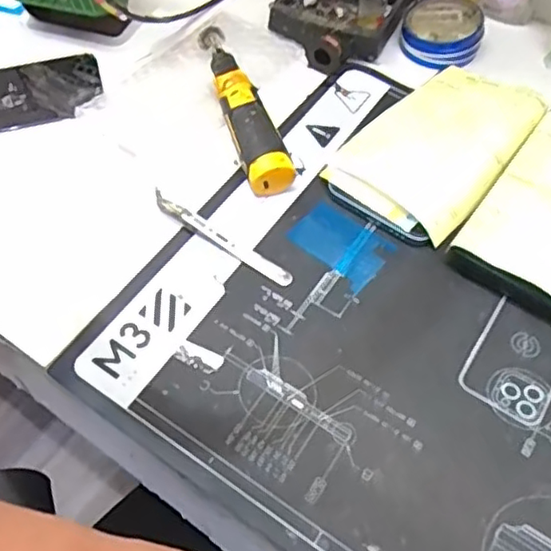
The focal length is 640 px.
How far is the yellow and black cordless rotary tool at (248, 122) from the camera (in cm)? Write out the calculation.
Edge pixels: (210, 26), (279, 194)
Actual size across the line of sight ≈ 13.4 cm
Apparent size = √((279 - 210)² + (194 - 26)²) = 182 px
Depth = focal length × actual size / apparent size = 640 × 13.4 / 182 = 47.1 cm
